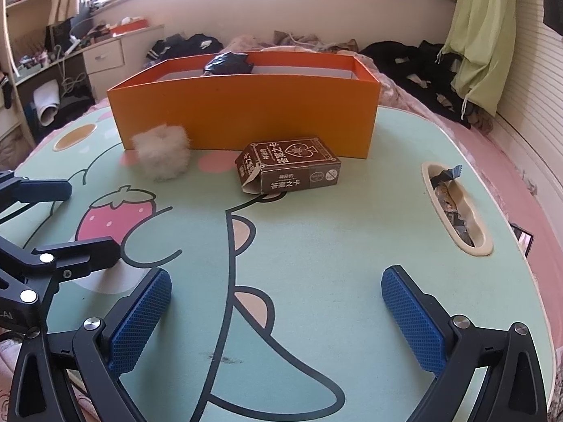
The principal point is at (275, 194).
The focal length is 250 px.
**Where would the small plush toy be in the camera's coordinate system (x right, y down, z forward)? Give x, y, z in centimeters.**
[-8.3, -3.6, 16.8]

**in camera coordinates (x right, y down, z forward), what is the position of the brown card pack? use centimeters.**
[1.7, -2.2, 15.9]

